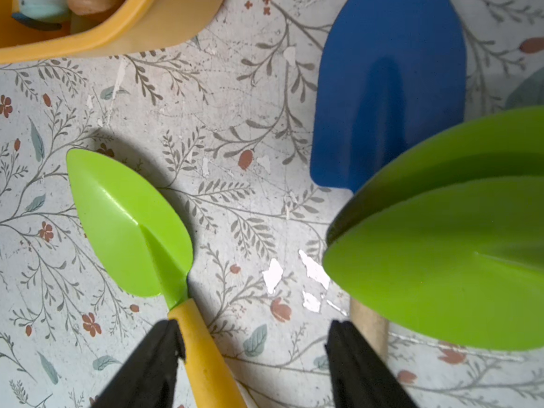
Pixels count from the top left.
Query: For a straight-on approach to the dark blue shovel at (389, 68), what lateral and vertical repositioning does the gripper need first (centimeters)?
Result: 6 centimeters to the right; 6 centimeters up
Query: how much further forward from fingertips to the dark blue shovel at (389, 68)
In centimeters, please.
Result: 8 centimeters
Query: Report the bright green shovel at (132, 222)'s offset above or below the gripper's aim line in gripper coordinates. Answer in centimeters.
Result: 4 centimeters down
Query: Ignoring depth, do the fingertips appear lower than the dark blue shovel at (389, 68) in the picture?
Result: yes
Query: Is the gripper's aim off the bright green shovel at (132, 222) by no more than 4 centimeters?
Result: no
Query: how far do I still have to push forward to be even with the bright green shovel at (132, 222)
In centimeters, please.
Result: 10 centimeters
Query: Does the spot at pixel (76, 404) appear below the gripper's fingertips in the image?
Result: yes
